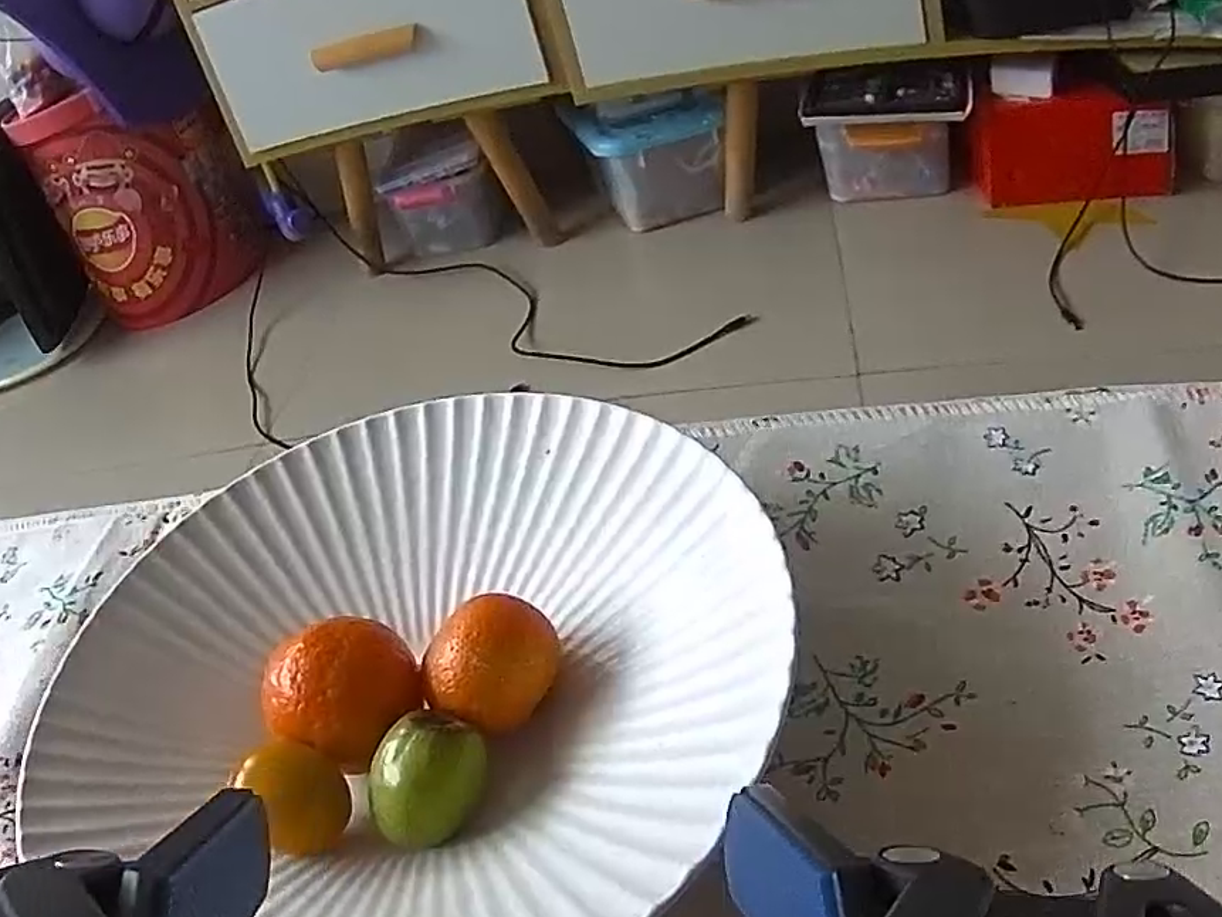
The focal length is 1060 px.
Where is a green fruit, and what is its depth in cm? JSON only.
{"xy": [430, 765], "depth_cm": 24.4}
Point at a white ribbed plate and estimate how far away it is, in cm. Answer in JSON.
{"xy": [564, 503], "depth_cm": 30.2}
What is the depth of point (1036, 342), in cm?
83.6
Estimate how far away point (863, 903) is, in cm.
9.4
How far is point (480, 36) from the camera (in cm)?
98.3
